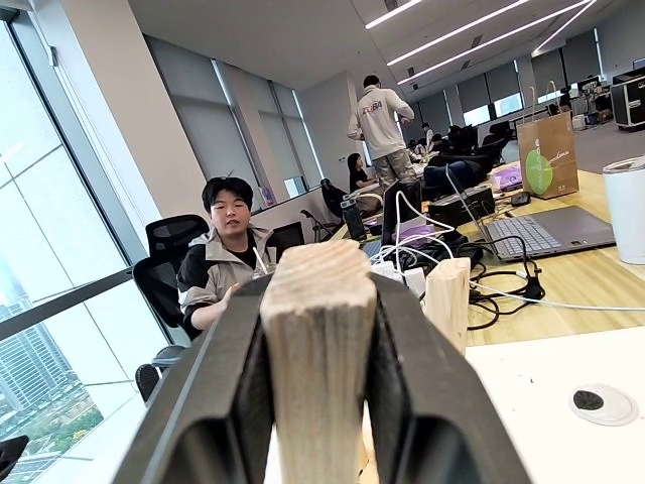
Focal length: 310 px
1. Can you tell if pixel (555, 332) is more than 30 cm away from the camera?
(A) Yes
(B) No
(A) Yes
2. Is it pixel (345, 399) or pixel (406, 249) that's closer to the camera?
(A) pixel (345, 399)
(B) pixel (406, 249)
(A) pixel (345, 399)
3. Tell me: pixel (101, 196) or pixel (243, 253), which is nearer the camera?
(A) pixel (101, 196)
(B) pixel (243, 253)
(B) pixel (243, 253)
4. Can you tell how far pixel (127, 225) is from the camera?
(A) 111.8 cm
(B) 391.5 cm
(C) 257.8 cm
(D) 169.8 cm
(D) 169.8 cm
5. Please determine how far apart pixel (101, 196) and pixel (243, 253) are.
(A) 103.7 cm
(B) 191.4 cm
(A) 103.7 cm
